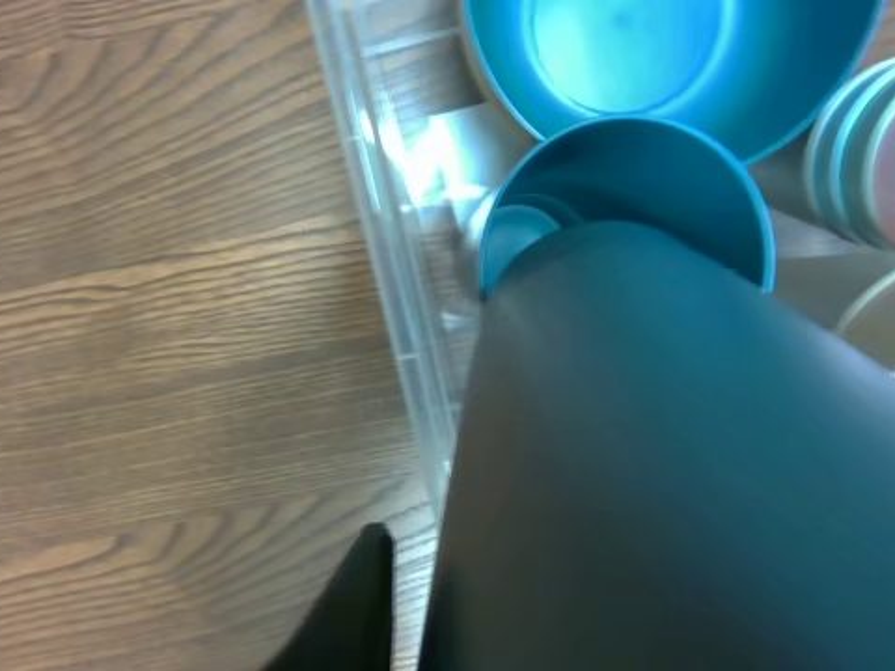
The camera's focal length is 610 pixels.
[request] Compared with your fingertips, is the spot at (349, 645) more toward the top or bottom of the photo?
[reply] bottom
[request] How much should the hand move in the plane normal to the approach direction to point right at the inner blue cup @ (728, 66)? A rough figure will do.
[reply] 0.16 m to the right / 0.06 m up
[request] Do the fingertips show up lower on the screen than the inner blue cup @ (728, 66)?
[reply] yes
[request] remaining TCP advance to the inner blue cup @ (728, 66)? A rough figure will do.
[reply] 0.26 m
